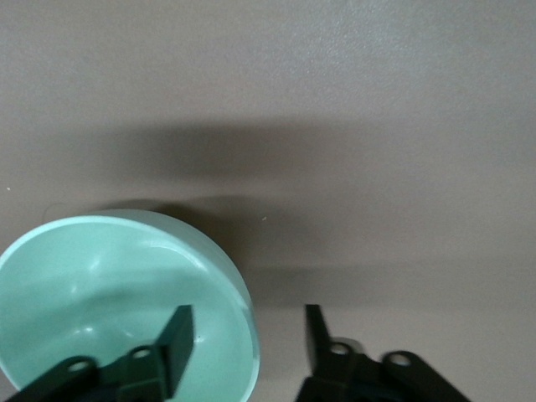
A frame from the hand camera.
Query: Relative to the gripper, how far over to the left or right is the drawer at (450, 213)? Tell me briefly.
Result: This photo doesn't show any drawer.
Query: At which pixel can you see a green bowl, and how far away, in metres?
Result: (100, 293), 0.20 meters
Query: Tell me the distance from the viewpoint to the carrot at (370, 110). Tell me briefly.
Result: There isn't a carrot in this view.
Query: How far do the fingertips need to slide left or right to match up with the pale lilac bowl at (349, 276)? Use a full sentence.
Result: No pale lilac bowl in view, so I can't say.
